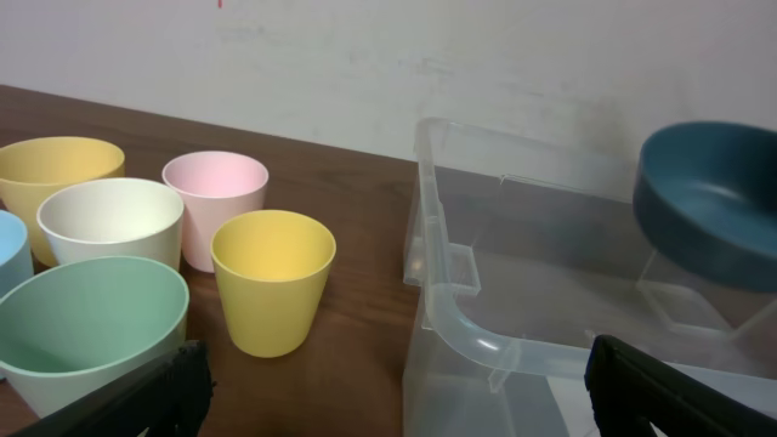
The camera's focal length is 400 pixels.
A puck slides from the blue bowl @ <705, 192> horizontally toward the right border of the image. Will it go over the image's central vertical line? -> No.
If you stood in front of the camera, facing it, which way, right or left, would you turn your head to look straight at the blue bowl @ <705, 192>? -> Left.
